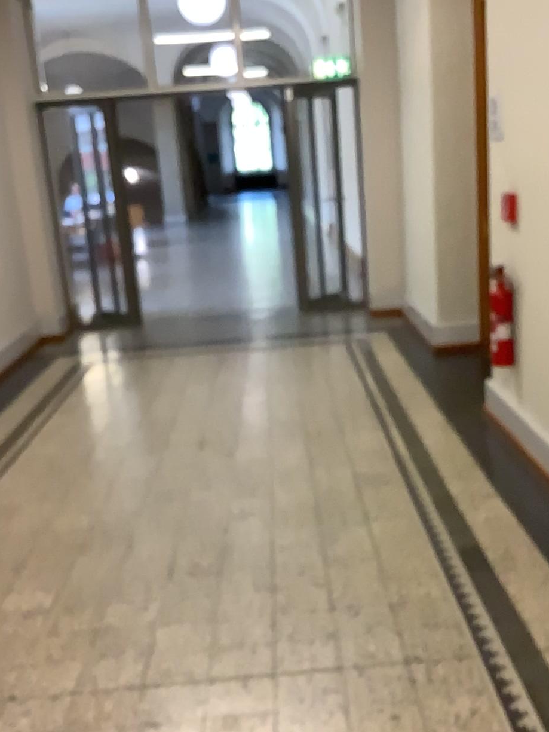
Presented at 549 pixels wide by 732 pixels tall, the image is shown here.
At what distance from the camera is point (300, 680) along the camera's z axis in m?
2.83

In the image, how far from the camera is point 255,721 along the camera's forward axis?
8.64 feet

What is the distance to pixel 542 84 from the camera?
4067 mm

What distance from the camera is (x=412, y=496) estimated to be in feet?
14.2

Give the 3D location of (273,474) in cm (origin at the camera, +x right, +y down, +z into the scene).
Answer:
(0, 55, 481)

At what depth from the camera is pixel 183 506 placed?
4.45 meters

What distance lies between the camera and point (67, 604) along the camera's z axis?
3.50m

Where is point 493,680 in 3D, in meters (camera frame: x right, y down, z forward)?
(0.63, 0.91, 2.73)

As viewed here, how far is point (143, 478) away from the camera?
4.86m

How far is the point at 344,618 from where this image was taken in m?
3.21

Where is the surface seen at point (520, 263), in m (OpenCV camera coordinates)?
(1.18, -0.49, 4.64)

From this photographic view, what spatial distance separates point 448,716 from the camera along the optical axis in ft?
8.45

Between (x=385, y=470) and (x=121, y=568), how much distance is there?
152 cm
